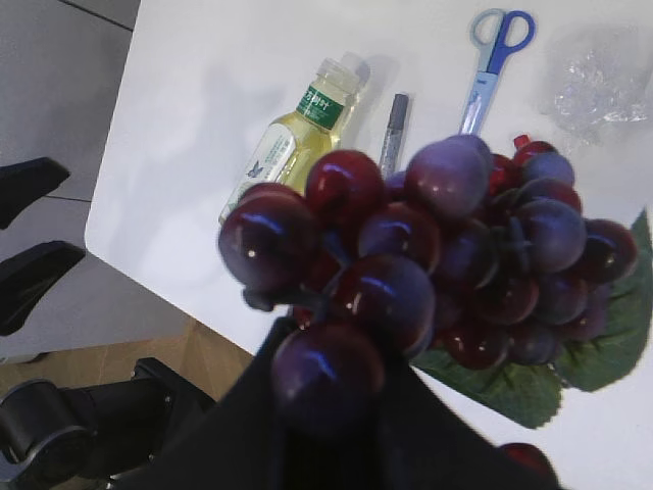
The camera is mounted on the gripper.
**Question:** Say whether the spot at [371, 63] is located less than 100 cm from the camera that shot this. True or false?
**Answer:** true

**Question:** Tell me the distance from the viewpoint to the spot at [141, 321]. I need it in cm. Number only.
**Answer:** 155.6

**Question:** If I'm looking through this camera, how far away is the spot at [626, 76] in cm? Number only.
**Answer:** 37.6

